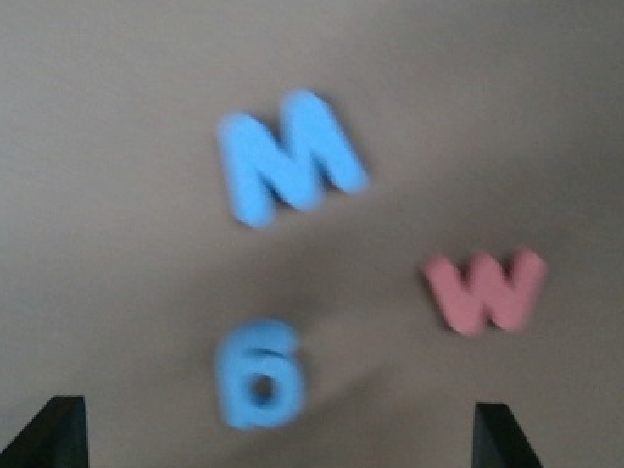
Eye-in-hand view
In camera coordinates, the spot at pixel column 150, row 21 has a depth of 18 centimeters.
The distance from the camera to the spot at pixel column 160, row 326 is 21 centimeters.
The Euclidean distance from the spot at pixel column 212, row 434 to the spot at pixel column 150, row 21 measures 13 centimeters.
From the lens, the spot at pixel column 41, row 351 is about 21 centimeters away.
A string stretched from the spot at pixel column 160, row 326 to the spot at pixel column 41, row 351 would measure 4 centimeters.
Measured from the camera, the spot at pixel column 250, row 402 is 21 centimeters away.
The distance of the spot at pixel column 250, row 402 from the spot at pixel column 395, row 0 is about 13 centimeters.
Of the two, the spot at pixel column 395, row 0 and the spot at pixel column 212, row 434, the farther is the spot at pixel column 212, row 434.
